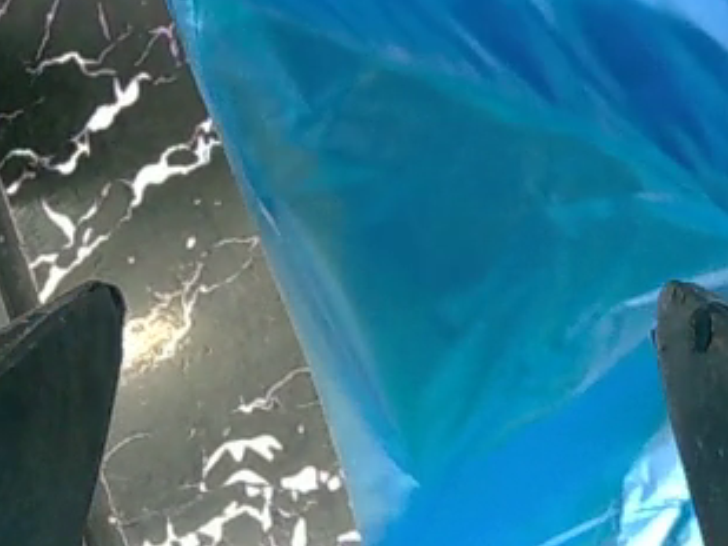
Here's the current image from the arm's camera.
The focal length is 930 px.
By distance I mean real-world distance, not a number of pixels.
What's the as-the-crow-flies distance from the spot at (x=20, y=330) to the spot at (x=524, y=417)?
That's roughly 18.3 cm.
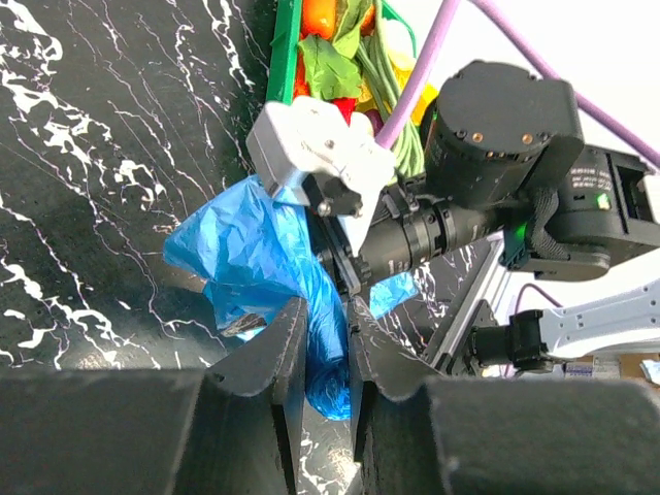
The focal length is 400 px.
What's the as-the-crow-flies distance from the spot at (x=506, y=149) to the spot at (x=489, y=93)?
That's roughly 3.1 cm.
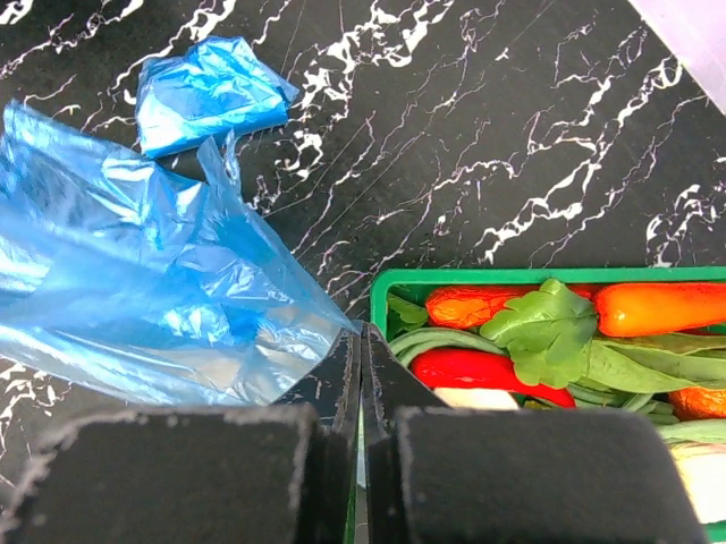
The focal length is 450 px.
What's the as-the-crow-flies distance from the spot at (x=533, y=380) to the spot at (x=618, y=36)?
That's roughly 34.5 cm.
